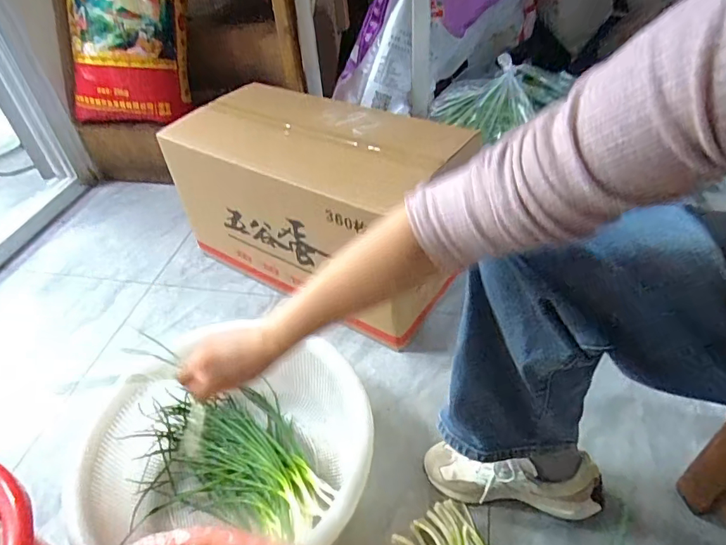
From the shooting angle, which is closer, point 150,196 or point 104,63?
point 104,63

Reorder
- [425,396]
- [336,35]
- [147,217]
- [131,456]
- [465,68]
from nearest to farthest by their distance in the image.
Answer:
[131,456]
[425,396]
[465,68]
[147,217]
[336,35]

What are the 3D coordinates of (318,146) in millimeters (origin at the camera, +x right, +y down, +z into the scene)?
(-81, -231, 857)

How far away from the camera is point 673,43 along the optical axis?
22.6cm

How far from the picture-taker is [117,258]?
1.19 m

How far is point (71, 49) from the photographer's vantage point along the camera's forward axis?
1217mm

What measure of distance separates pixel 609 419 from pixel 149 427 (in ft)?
2.51

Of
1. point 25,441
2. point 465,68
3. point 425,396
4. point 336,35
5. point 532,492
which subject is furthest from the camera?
point 336,35

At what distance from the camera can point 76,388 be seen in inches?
38.70

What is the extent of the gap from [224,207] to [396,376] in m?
0.50

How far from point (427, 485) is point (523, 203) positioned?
57.1cm

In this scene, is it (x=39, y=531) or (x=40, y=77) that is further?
(x=40, y=77)

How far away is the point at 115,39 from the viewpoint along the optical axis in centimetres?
122.0

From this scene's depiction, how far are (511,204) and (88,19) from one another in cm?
135.8

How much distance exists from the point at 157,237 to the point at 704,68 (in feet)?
4.14

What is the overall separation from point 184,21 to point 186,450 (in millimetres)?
1169

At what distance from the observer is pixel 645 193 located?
0.27 metres

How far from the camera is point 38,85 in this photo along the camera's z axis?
125.4 centimetres

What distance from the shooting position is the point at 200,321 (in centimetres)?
101.9

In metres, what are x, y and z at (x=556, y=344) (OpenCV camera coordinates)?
(0.182, 0.068, 0.451)

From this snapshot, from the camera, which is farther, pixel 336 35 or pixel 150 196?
pixel 336 35

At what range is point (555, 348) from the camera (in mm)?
454

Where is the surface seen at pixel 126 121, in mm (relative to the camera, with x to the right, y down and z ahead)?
(-682, -435, 1328)
